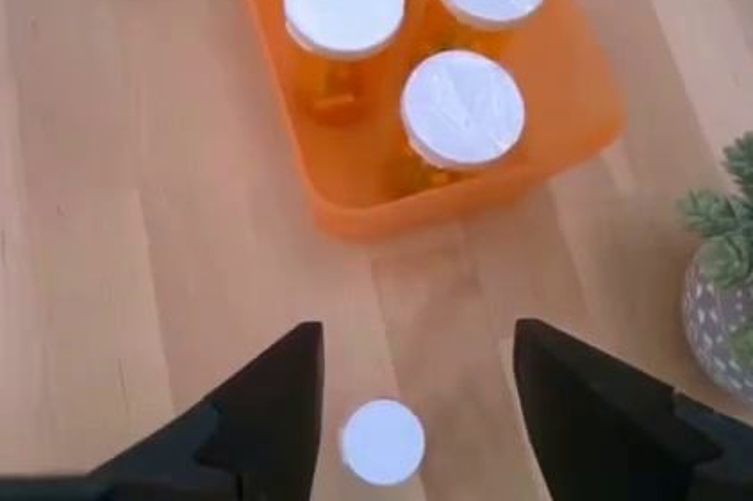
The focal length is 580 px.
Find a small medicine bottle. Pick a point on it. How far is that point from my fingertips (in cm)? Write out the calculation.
Where the fingertips would meet: at (425, 349), depth ≈ 10.9 cm
Small medicine bottle: at (345, 2), depth ≈ 22.1 cm
Ahead = object depth - fingertip depth = 22.1 - 10.9 = 11.2 cm
Right of the fingertips ≈ -2.0 cm
Down from the fingertips ≈ -11.4 cm
Total distance = √(ahead² + right² + down²) = √(11.2² + (-2.0)² + (-11.4)²) = 16.1 cm
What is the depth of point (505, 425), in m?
0.253
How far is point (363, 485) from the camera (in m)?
0.238
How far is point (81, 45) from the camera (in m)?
0.273
